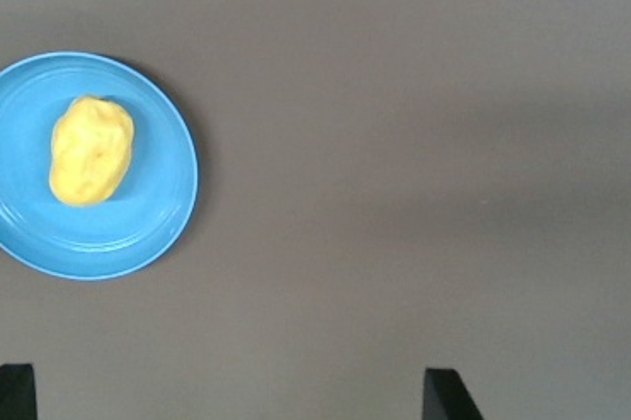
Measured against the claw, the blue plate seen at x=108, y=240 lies left.
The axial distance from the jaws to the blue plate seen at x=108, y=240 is 0.41 m.
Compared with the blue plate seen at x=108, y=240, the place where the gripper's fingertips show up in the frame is lower.
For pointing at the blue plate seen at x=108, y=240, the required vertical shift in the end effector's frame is down.
